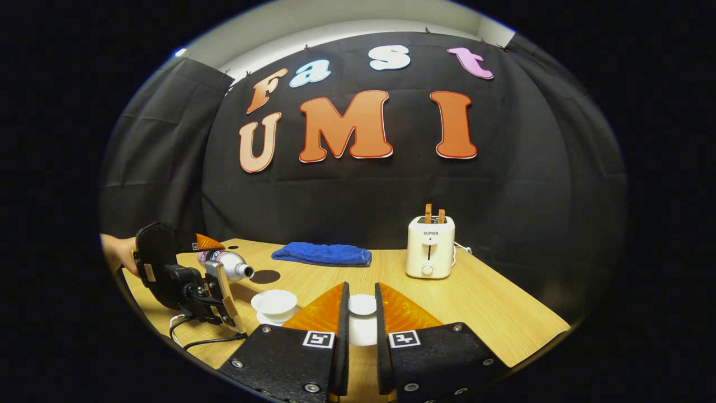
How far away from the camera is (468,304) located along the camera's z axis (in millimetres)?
253

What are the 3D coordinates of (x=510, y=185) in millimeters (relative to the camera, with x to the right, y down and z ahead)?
(531, -82, 457)

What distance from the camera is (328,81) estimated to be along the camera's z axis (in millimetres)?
613

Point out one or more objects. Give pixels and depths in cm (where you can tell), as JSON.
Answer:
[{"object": "white teacup", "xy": [273, 303], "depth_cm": 23.0}, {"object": "dark round coaster", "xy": [266, 276], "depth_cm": 43.6}, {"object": "wooden table", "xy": [492, 313]}, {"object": "blue towel", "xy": [321, 255], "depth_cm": 57.6}, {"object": "white lid", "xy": [362, 305]}, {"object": "cream toaster", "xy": [430, 252], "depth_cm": 38.5}]

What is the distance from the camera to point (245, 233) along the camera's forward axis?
0.77 meters

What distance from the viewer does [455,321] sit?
0.21 metres

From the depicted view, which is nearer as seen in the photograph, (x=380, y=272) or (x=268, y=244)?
(x=380, y=272)

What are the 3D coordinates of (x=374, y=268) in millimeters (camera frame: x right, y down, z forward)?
(45, 216, 511)

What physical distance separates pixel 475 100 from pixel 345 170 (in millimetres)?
592

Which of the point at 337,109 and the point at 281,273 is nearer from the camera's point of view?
the point at 281,273

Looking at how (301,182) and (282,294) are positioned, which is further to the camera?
(301,182)

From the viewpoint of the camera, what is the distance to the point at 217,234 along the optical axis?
819mm

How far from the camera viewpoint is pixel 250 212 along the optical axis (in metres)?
0.75

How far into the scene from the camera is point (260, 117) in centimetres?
72.2

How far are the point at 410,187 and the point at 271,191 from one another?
574 mm

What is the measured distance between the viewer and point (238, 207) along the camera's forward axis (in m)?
0.77

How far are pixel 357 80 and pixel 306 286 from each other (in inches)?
33.67

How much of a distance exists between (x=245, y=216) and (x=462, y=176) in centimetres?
95.7
